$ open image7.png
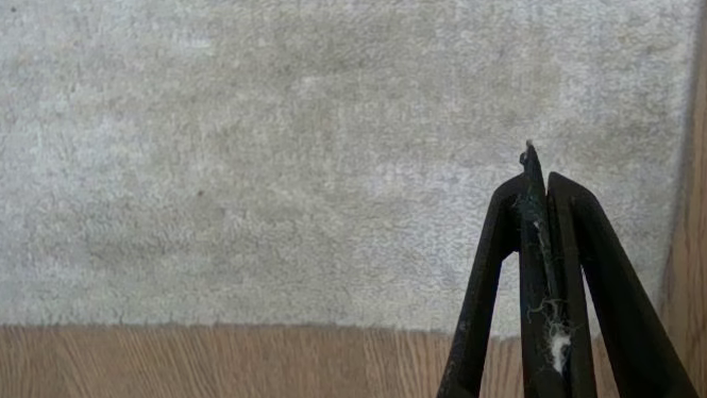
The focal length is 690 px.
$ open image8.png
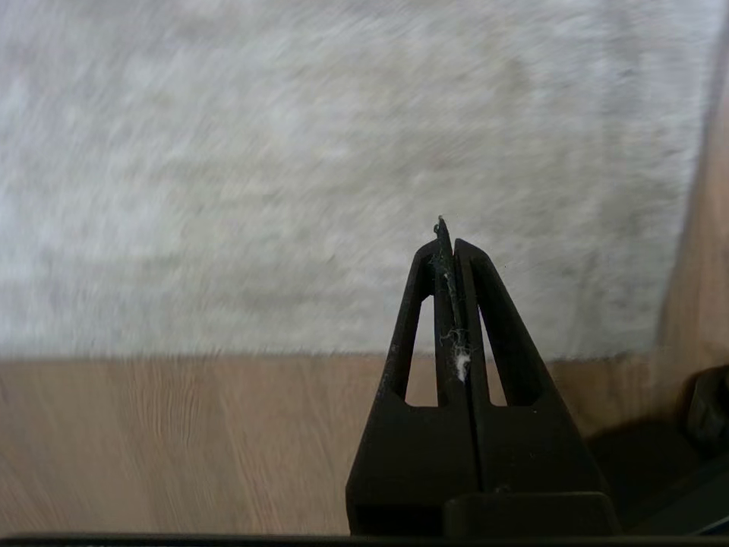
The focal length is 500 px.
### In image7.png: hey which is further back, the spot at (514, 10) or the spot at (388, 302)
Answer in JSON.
{"result": "spot at (388, 302)"}

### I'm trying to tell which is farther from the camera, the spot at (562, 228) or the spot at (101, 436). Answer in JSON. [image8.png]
{"result": "spot at (101, 436)"}

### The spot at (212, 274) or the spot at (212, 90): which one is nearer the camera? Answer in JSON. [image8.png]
{"result": "spot at (212, 90)"}

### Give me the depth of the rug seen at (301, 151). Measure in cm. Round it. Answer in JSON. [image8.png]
{"result_cm": 45}

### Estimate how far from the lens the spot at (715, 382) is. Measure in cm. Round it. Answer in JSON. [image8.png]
{"result_cm": 49}

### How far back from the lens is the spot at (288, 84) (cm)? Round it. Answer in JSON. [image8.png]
{"result_cm": 43}

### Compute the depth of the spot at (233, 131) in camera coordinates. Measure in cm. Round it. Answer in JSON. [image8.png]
{"result_cm": 45}

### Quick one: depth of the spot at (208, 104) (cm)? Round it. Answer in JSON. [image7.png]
{"result_cm": 49}

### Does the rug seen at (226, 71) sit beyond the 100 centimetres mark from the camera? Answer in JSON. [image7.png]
{"result": false}

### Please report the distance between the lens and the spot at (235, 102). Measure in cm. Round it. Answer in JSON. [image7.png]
{"result_cm": 49}

